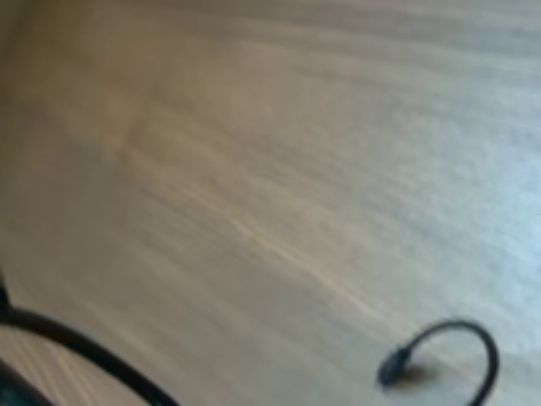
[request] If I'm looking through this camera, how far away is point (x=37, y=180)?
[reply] 64.0 cm
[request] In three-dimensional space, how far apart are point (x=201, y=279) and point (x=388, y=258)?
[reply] 12.7 cm
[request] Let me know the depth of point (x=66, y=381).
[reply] 52.9 cm
